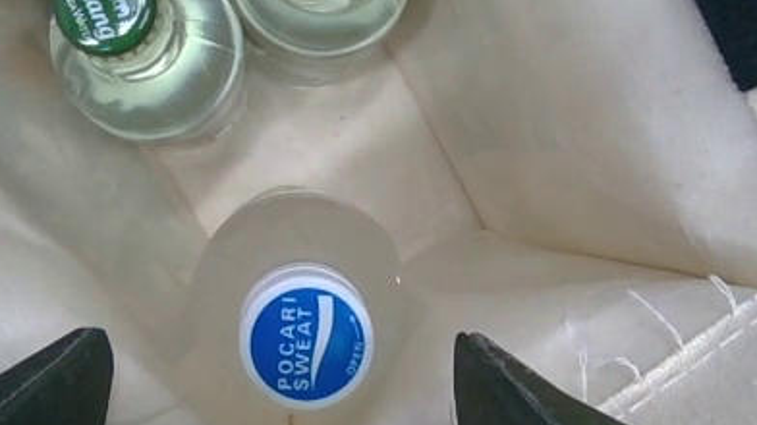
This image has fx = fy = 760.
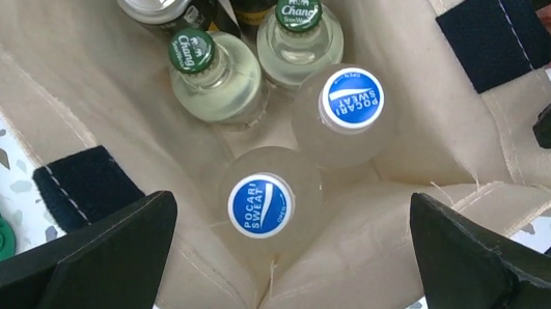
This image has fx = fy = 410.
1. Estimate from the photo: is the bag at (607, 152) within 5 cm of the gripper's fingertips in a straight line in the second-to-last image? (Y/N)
N
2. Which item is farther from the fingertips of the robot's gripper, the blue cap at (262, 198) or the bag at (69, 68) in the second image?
the bag
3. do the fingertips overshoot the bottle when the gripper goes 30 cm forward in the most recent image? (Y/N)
Y
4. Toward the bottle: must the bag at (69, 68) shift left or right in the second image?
right
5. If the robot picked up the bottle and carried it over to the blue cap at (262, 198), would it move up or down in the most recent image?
down
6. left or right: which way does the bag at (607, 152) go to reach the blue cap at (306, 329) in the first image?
left
